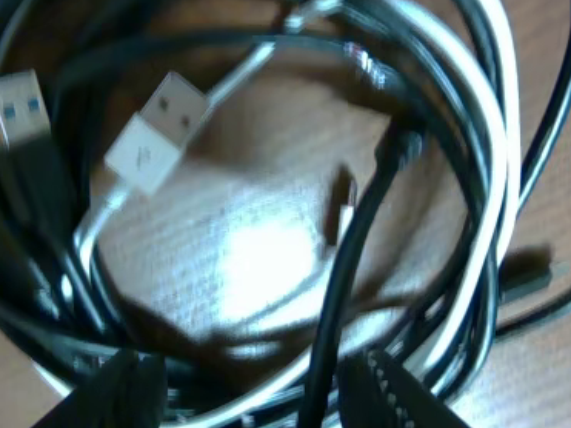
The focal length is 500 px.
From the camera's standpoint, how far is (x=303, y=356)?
140 millimetres

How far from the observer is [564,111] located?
148 millimetres

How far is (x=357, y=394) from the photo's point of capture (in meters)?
0.099

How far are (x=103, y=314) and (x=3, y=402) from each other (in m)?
0.049

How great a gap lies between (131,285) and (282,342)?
4.9 centimetres

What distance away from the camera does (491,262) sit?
0.409 feet

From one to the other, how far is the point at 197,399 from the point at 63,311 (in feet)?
0.150

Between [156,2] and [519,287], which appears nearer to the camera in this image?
[156,2]

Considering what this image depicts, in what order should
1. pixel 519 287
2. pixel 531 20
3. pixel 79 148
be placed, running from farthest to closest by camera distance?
pixel 519 287, pixel 531 20, pixel 79 148

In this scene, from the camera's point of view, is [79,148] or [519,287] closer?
[79,148]

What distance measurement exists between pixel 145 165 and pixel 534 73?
112 mm

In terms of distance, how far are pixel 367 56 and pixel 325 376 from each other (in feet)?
0.272

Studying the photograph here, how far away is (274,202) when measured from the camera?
0.459 feet

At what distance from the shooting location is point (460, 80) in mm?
115

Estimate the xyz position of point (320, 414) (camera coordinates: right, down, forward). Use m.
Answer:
(0.009, 0.053, 0.134)

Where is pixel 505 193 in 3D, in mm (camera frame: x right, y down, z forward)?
(52, -5, 121)

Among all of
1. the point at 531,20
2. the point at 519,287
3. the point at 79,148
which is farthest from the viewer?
the point at 519,287

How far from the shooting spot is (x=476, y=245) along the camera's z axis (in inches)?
4.76

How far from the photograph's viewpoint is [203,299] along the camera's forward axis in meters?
0.145

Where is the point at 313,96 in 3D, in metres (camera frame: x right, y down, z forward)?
(0.007, -0.031, 0.133)

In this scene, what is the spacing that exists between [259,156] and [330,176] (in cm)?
2.1

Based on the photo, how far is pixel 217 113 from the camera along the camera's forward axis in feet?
0.423
